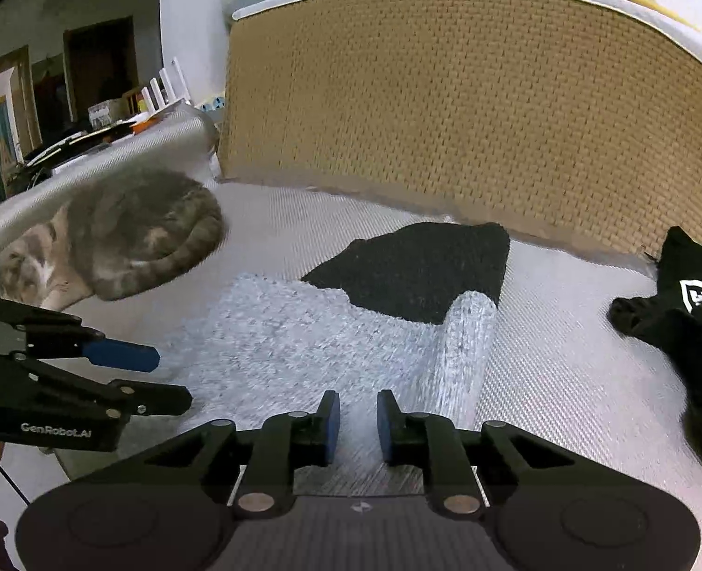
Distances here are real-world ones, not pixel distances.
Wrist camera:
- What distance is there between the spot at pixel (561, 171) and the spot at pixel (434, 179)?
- approx 21.2 cm
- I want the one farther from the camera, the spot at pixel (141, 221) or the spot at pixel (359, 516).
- The spot at pixel (141, 221) is the more distant one.
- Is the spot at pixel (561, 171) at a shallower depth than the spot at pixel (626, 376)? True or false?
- False.
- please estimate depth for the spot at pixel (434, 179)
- Its depth is about 55.1 cm.
